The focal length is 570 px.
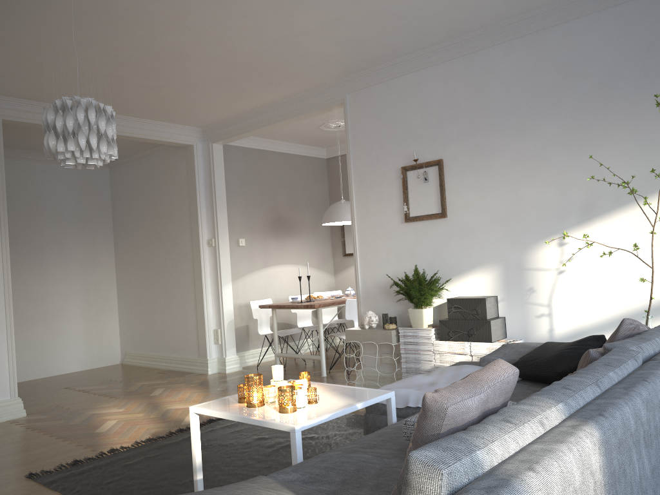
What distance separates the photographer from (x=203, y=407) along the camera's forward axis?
2.69 meters

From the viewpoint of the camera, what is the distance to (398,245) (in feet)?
16.0

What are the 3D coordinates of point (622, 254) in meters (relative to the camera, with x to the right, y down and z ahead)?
(1.90, -0.01, 3.70)

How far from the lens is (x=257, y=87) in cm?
518

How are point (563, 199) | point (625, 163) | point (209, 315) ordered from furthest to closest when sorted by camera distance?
1. point (209, 315)
2. point (563, 199)
3. point (625, 163)

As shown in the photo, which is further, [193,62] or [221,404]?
[193,62]

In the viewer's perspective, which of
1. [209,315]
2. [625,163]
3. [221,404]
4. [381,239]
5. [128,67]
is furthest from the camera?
[209,315]

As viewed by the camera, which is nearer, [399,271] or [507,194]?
[507,194]

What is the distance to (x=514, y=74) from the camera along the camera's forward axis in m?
4.15

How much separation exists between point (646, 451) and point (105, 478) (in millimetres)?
2804

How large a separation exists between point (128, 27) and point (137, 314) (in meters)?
4.50

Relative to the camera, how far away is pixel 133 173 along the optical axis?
742 cm

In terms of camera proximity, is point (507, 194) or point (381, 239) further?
point (381, 239)

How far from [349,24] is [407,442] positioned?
2944 mm

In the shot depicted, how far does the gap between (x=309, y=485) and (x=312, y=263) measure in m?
6.06

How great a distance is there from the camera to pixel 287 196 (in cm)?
759

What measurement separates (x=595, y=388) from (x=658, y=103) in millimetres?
2253

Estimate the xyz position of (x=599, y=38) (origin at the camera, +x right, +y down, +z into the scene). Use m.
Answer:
(1.77, -1.43, 3.75)

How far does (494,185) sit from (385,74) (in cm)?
139

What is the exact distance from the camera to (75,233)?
7.43 m

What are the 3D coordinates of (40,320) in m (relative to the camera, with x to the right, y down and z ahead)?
(-3.57, 0.78, 7.04)

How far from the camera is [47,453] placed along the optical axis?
3837 millimetres

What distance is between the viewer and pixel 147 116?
586 cm
